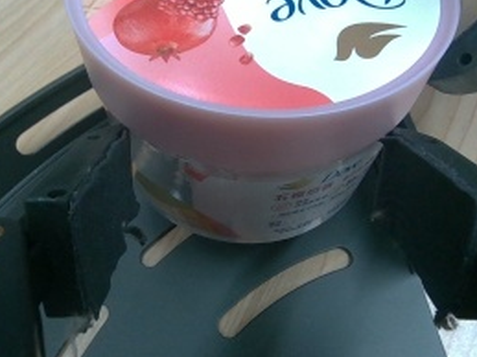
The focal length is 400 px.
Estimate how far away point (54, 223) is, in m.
0.07
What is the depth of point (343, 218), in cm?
16.2
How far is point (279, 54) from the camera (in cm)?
7.5
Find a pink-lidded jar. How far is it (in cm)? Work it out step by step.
Position in the image: (264, 26)
Edges: (93, 80), (426, 80)
Span in pixels = 426 − 93 = 333 px
Physical span ≈ 6.6 cm
Distance = focal length × physical span / span in pixels = 400 × 6.6 / 333 = 7.9 cm
